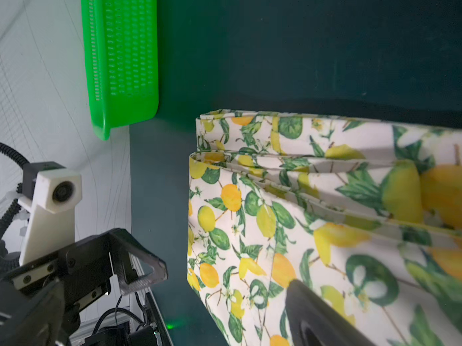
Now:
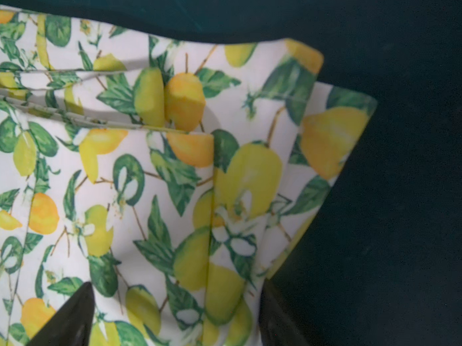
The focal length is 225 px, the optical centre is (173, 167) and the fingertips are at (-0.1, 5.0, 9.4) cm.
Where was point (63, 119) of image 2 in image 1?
[298, 199]
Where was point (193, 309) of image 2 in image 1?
out of view
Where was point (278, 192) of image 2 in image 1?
out of view
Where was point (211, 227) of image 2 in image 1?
out of view
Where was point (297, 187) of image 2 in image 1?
out of view
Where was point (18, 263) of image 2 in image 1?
[264, 303]
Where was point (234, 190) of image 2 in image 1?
out of view
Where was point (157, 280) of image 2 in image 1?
out of view
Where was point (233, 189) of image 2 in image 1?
out of view
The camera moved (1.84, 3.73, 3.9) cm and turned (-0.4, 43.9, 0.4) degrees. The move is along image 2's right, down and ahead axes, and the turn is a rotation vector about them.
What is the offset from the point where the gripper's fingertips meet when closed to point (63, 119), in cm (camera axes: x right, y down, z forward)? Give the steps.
Same point in image 1: (298, 199)
Lens distortion: small
Corrected for the turn = (298, 199) rotated by (0.4, -43.9, -0.4) degrees = (114, 194)
Shift in y = 194 − 119 = 75 px
Pixels from centre = 194 − 167 = 27 px
Depth = (focal length × move down − pixels from centre × move ahead) ÷ shift = (225 × 3.73 − 27 × 3.9) ÷ 75 = (839.25 − 105.3) ÷ 75 = 733.95 ÷ 75 = 9.8 cm
Right of the camera = (x − centre x) × depth ÷ focal length = (63 − 173) × 9.8 ÷ 225 = -4.8 cm
Down from the camera = (y − centre y) × depth ÷ focal length = (119 − 167) × 9.8 ÷ 225 = -2.1 cm
Offset = (right, down, depth) − fingertips = (-4.8, -2.1, 9.8) − (-0.1, 5.0, 9.4) = (-4.7, -7.1, 0.4) cm
Would the fingertips close on that exact spot? no
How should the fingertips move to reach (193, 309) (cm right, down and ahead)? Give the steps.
Same point in image 1: out of view, so can't triangulate
Depth ≈ 8.5 cm
Right of the camera ≈ 0.8 cm
Down from the camera ≈ 5.1 cm
Offset = (right, down, depth) − fingertips = (0.8, 5.1, 8.5) − (-0.1, 5.0, 9.4) = (0.9, 0.1, -0.9) cm
Would the fingertips close on that exact spot? yes
